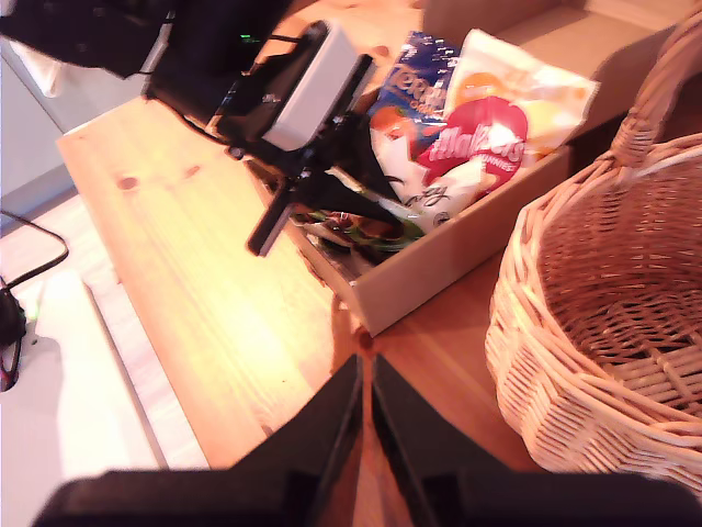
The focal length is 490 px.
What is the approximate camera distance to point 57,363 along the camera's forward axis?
429 mm

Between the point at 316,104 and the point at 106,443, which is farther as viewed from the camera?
the point at 106,443

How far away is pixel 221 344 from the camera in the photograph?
0.42 meters

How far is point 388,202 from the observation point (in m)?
0.39

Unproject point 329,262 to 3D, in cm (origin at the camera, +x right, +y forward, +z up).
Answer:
(-2.1, 36.3, 0.3)

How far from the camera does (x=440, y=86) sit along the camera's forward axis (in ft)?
1.46

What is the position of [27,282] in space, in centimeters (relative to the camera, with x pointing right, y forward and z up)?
(-33.6, 50.8, -1.7)

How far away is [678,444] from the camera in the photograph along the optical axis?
175 mm

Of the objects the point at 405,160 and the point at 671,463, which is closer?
the point at 671,463

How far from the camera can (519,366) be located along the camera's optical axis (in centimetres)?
22.6

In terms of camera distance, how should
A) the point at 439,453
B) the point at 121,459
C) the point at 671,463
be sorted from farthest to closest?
the point at 121,459 → the point at 671,463 → the point at 439,453

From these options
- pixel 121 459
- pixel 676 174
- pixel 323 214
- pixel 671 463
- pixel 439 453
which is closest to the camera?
pixel 439 453

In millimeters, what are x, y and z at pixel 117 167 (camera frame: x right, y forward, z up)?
(-309, 641, 127)

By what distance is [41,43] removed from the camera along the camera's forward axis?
0.26 m

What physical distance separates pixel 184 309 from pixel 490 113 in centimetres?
31.3

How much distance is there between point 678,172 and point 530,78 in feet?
0.48

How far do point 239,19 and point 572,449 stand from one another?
28.3 centimetres

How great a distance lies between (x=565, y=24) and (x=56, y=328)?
58.3 cm

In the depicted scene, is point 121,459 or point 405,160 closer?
point 121,459

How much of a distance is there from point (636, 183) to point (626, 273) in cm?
7.6

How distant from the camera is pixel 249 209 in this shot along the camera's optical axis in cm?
52.4

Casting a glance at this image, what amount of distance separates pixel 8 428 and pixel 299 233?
27.9 centimetres

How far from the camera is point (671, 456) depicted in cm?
17.9
